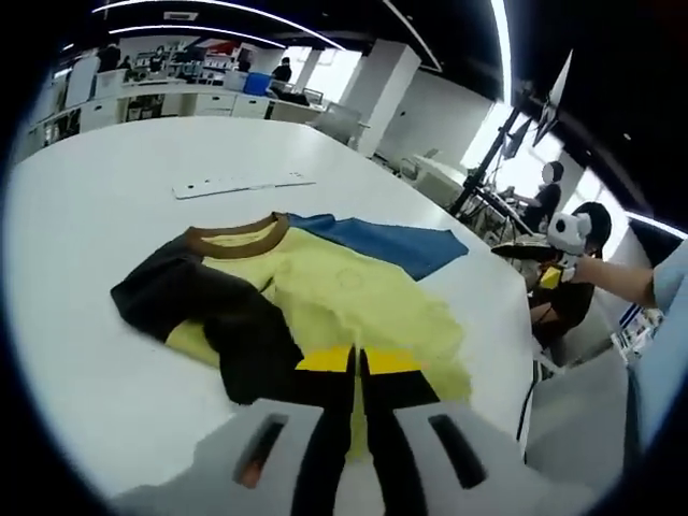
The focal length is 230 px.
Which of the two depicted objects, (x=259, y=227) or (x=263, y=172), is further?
(x=263, y=172)

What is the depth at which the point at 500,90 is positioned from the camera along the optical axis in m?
2.818

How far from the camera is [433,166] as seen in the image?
6.721 feet

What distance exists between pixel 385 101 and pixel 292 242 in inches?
169.75

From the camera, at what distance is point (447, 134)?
12.892 ft

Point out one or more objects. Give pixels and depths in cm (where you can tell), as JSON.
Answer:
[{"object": "brown collar", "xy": [242, 237], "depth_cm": 24.0}, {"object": "long white strip", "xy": [242, 184], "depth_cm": 33.5}, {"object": "yellow shirt", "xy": [355, 290], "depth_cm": 25.1}, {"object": "white table", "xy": [97, 171]}]

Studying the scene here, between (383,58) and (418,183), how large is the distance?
2.946 meters

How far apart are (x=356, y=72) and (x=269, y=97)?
10.943 ft

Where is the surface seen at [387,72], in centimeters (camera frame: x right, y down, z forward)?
(60.0, -323.7, 310.0)

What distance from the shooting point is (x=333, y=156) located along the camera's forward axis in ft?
2.214

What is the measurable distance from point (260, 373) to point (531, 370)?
1.355 ft

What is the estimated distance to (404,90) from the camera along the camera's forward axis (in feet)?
11.753

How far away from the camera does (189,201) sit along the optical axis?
0.826 ft

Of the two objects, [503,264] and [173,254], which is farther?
[503,264]

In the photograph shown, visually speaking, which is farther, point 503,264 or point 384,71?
point 384,71

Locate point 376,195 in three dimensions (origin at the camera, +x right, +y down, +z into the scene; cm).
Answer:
(5.5, -14.0, 54.2)

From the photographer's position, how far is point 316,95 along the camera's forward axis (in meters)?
3.490

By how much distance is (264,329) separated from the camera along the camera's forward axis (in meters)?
0.153
